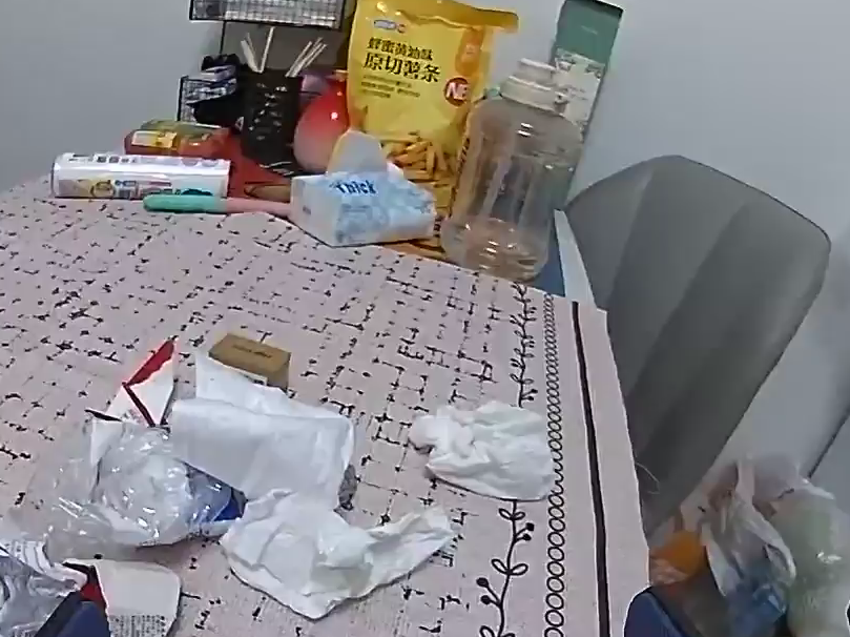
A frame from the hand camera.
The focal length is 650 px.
What is the maximum extent of the tissue pack at x=345, y=209? Tell me briefly.
Probably 157 millimeters.

Which is closest to the camera between the tissue pack at x=345, y=209 and the small brown box at x=263, y=356? Tell me briefly.
The small brown box, by the look of it.

